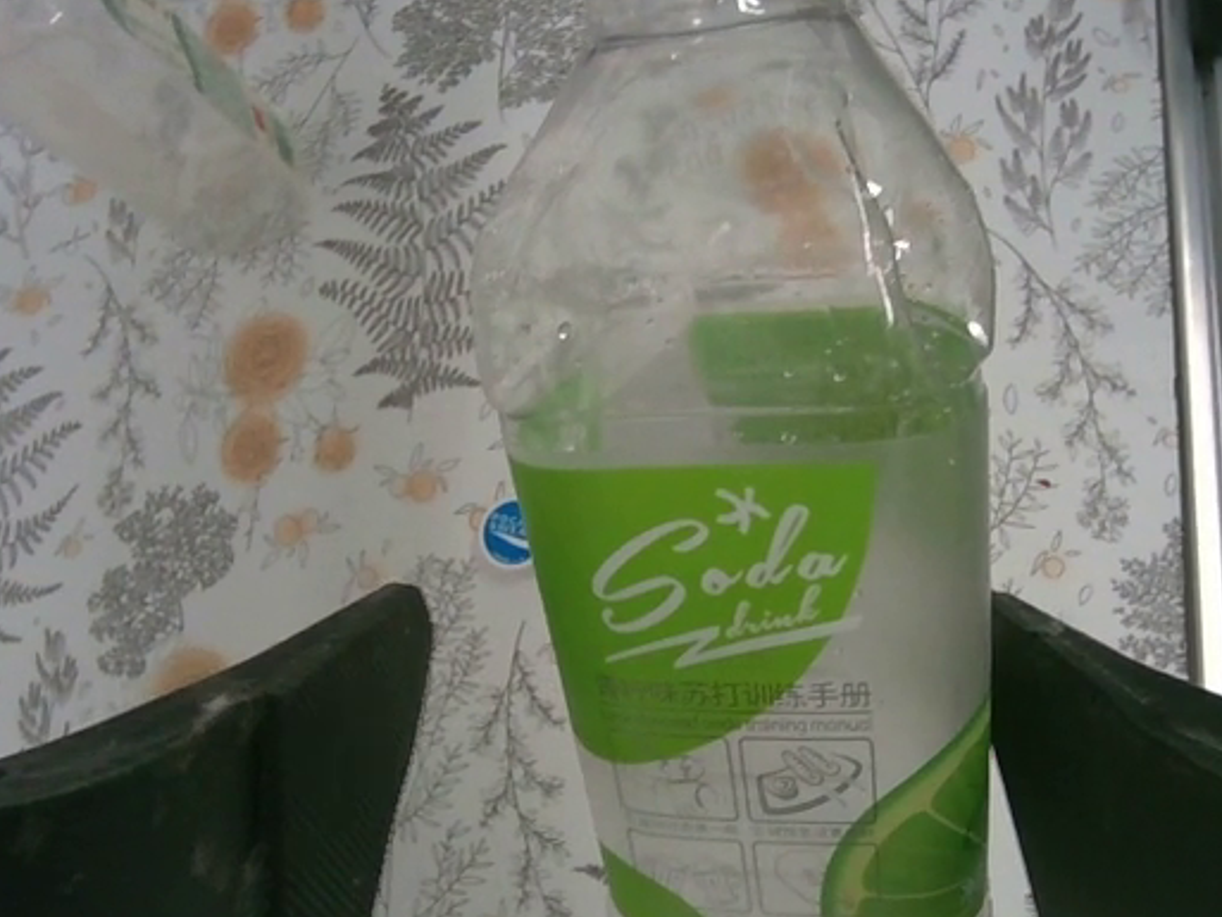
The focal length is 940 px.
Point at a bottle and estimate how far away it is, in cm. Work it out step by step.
Location: (758, 560)
Edge pixels: (515, 482), (987, 482)
Apparent size = 987 − 515 = 472 px
Actual size ≈ 5.3 cm
Distance from the camera = focal length × actual size / apparent size = 940 × 5.3 / 472 = 10.6 cm
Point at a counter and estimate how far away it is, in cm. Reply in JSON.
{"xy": [151, 513], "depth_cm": 39.8}
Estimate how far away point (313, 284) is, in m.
0.410
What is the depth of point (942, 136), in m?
0.378
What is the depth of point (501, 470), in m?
0.376
